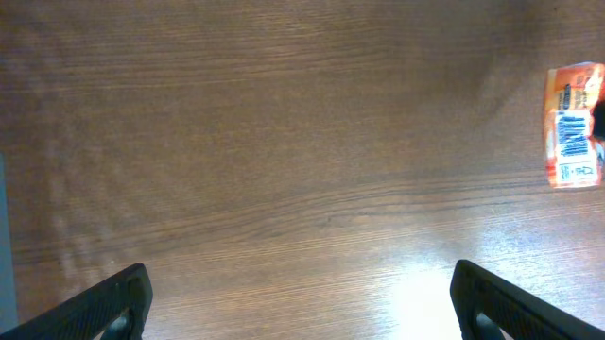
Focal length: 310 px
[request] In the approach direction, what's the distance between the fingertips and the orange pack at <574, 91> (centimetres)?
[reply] Still 13.8 centimetres.
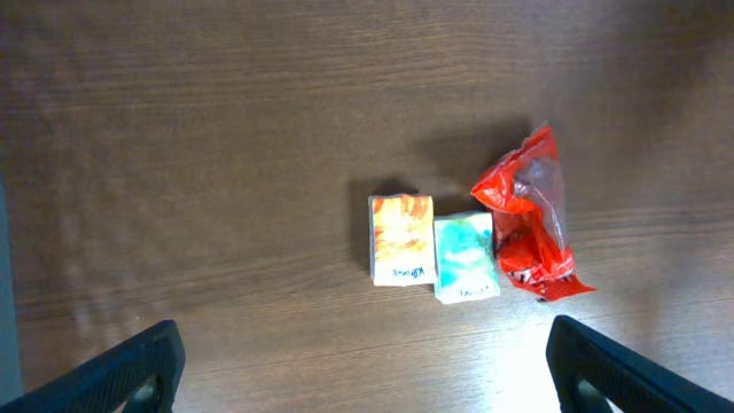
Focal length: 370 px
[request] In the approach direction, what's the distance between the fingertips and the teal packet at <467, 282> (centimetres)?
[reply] Still 18.6 centimetres.
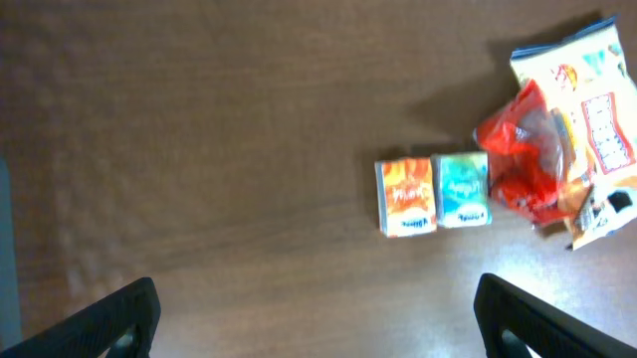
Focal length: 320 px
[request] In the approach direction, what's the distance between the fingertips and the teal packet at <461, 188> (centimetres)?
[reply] Still 22.0 centimetres.
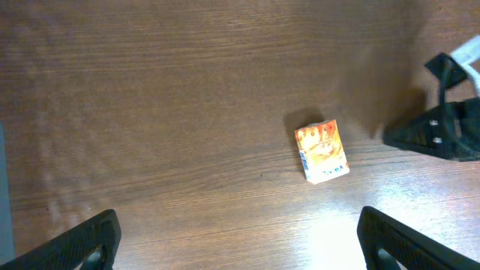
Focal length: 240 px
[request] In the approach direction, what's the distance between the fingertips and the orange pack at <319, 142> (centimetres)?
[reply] Still 20.8 centimetres.
